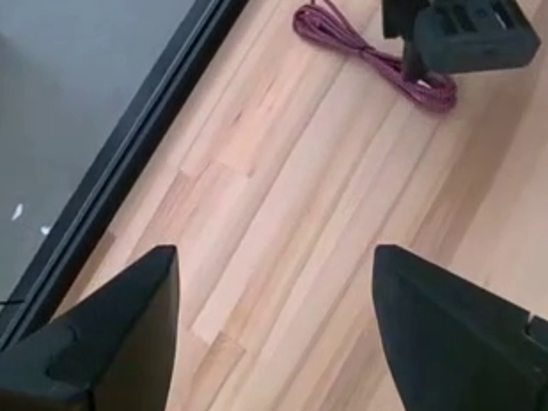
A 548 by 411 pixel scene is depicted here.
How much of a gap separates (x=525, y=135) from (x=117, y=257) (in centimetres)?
33.0

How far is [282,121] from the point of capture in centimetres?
46.8

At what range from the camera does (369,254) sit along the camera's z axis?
395 mm

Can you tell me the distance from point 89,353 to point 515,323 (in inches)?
2.10

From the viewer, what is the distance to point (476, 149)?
0.390 metres

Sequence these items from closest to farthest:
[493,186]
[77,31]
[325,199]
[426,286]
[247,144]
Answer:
[426,286] → [493,186] → [325,199] → [247,144] → [77,31]

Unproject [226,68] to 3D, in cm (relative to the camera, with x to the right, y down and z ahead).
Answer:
(-4.5, -12.6, 51.8)

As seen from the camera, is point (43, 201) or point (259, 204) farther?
point (43, 201)

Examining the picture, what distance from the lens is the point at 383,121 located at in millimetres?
428

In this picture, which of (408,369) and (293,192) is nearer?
(408,369)

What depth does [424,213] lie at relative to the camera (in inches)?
15.31

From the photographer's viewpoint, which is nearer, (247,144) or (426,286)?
(426,286)

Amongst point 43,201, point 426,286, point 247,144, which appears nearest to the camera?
point 426,286

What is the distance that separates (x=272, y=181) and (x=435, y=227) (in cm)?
13.0

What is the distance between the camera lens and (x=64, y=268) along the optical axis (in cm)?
49.6

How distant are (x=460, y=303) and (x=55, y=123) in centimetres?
211.9

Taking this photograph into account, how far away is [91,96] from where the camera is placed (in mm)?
1982

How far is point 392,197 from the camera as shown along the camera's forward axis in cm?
40.3

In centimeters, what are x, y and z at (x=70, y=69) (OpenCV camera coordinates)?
(-77.4, -51.4, 209.4)

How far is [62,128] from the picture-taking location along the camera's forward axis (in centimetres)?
198.4

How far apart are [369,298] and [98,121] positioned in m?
1.708

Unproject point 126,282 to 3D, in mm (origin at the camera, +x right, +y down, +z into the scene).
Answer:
(-22, 12, 86)

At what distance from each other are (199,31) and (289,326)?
11.51 inches
